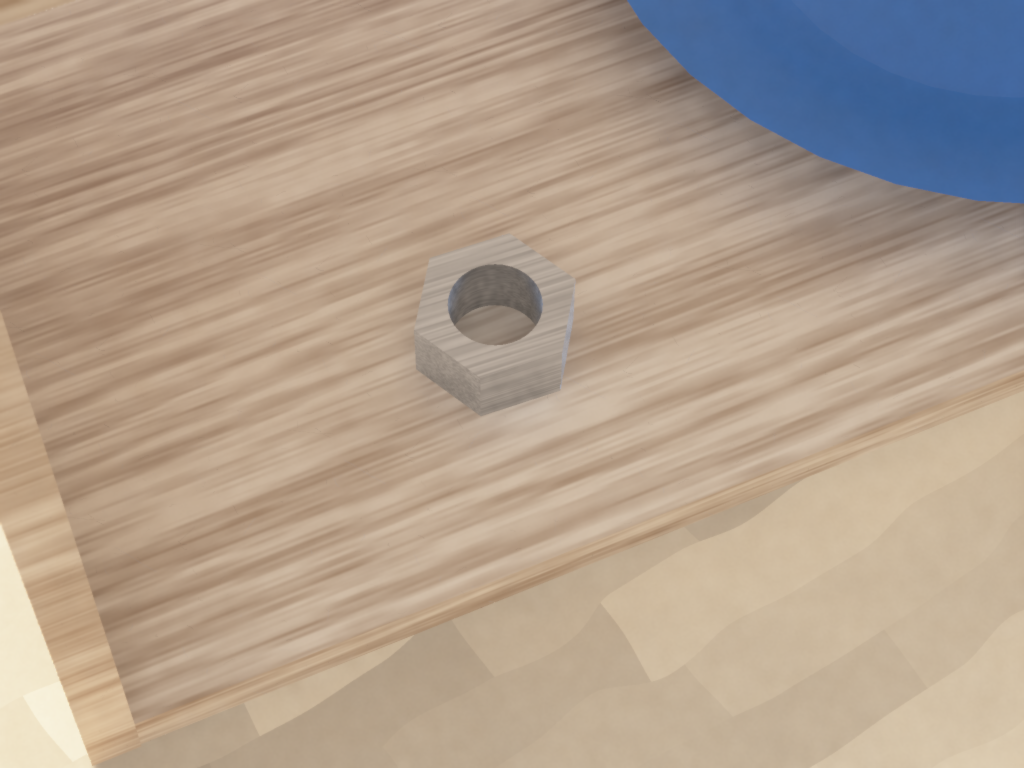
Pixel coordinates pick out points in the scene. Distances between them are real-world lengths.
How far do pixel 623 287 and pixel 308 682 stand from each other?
114mm

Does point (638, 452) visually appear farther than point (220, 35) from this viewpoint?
No

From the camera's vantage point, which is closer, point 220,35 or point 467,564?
point 467,564

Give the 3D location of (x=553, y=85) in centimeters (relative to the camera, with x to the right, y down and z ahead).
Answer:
(1.0, -7.0, 59.2)

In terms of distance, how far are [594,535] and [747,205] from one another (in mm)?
91

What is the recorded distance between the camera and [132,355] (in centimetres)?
55.5

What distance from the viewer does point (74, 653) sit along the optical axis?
47.3 cm

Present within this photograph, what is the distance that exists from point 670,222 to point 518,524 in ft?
0.28

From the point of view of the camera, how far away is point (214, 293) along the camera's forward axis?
56.3 centimetres

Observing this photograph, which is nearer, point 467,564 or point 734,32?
point 467,564

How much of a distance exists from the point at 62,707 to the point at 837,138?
208 millimetres

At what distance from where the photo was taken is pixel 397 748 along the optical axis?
52.1 cm

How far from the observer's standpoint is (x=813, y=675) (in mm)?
530

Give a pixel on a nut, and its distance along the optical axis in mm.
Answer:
(490, 284), 554 mm

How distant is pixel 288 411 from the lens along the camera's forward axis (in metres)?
0.55

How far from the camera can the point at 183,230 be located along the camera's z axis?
571mm

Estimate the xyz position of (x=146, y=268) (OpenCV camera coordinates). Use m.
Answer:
(-0.082, -0.026, 0.566)

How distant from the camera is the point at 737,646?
53.3 cm
